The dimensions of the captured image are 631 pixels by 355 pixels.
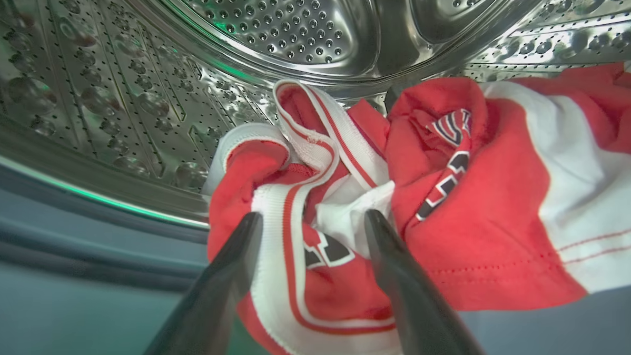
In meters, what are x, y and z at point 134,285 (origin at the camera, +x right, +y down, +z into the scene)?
(-0.077, 0.046, 0.105)

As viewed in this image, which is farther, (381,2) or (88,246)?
(381,2)

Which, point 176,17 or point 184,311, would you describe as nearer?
point 184,311

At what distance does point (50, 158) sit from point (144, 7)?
0.288 metres

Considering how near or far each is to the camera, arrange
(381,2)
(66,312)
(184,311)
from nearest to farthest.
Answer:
1. (184,311)
2. (66,312)
3. (381,2)

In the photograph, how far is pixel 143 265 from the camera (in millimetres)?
112

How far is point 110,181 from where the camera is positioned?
13.0 centimetres

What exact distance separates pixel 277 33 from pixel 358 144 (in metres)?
0.303

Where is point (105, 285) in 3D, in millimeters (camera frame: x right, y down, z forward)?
(-85, 44, 100)

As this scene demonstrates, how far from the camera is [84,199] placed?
0.117 metres

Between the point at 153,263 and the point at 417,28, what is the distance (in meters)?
0.379

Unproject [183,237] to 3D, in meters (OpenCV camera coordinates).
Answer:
(-0.068, 0.031, 0.132)

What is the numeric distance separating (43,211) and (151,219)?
1.62 inches

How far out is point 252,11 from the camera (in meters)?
0.338

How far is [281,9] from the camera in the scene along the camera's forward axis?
1.095 ft

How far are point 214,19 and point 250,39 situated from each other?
49 mm

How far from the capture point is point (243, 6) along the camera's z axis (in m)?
0.331

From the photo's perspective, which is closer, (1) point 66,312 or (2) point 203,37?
(1) point 66,312

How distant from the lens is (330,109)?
12.7 centimetres

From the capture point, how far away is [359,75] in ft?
1.285

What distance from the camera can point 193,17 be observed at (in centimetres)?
33.8

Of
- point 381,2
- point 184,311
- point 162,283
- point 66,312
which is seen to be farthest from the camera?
point 381,2
